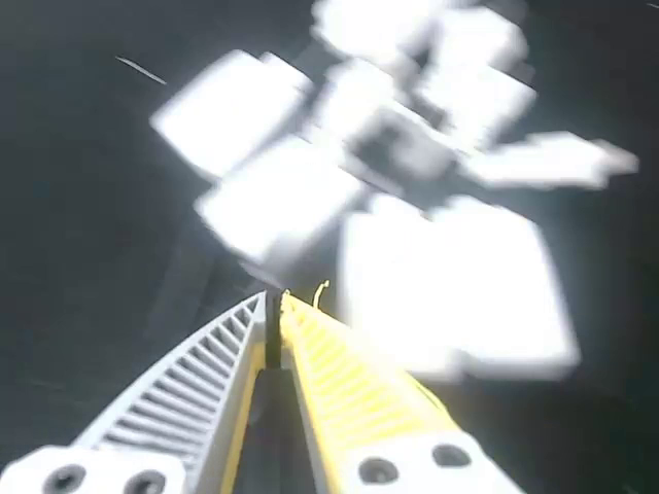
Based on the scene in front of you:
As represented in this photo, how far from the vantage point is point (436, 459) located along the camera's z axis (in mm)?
76

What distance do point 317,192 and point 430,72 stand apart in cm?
7.1

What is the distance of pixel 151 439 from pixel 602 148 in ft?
0.63

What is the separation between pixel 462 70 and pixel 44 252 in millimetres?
195

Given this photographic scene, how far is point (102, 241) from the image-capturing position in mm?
205

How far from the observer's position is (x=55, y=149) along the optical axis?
0.788 feet

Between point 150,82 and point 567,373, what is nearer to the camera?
point 567,373

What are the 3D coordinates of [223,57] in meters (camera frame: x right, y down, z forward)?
(-0.049, -0.095, 0.244)

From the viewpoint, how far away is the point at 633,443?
14.4 centimetres

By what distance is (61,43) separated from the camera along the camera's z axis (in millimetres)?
277

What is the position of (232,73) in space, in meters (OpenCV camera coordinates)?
(-0.035, -0.069, 0.194)

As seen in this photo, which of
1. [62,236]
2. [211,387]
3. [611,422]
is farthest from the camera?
[62,236]

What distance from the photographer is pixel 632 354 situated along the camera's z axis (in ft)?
0.51

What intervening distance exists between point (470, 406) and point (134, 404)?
11.2 centimetres

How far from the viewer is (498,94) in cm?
18.1

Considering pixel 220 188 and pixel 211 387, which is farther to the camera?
pixel 220 188

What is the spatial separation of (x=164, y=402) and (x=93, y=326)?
119 mm

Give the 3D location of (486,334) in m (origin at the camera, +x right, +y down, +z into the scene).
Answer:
(0.050, 0.028, 0.140)

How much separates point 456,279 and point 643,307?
2.70 inches

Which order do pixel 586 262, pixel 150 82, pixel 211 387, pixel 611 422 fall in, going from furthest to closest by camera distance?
pixel 150 82, pixel 586 262, pixel 611 422, pixel 211 387

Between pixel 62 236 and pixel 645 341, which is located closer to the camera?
pixel 645 341

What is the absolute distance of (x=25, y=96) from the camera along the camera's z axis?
0.861ft

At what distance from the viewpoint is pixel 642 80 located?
0.20 m
